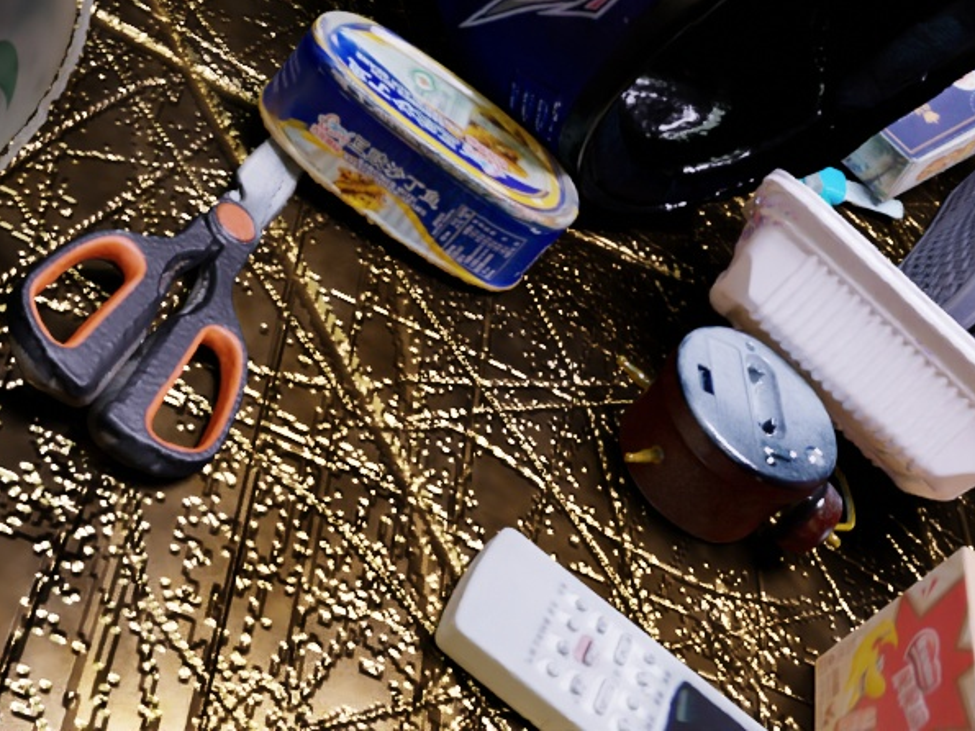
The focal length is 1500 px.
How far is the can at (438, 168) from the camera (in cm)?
67.8
